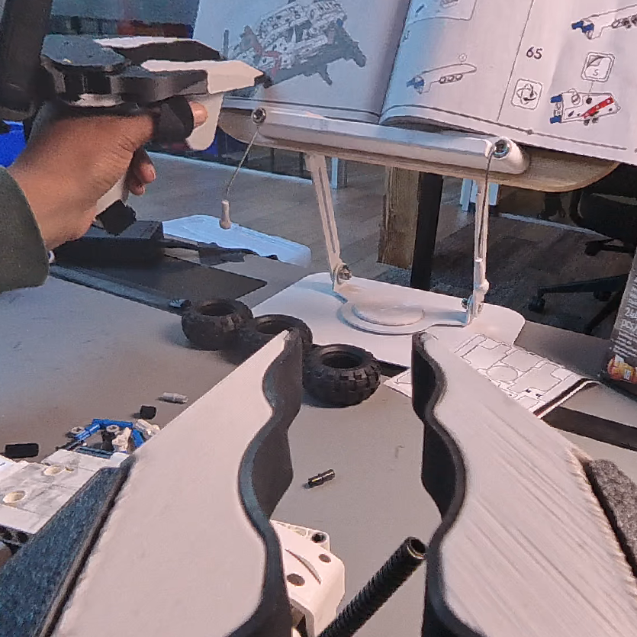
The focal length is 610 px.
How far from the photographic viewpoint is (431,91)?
0.418m

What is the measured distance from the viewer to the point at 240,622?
0.219ft

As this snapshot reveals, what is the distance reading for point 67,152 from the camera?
1.382 ft

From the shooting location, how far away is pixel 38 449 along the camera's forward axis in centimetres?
36.6

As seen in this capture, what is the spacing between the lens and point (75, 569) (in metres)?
0.076

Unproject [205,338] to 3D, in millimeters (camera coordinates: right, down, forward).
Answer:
(-85, 21, 487)

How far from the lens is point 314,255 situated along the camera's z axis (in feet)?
9.779

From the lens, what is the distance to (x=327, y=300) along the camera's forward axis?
59.2 centimetres

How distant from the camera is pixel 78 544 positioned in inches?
3.13

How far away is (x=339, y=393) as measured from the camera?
41.0 cm
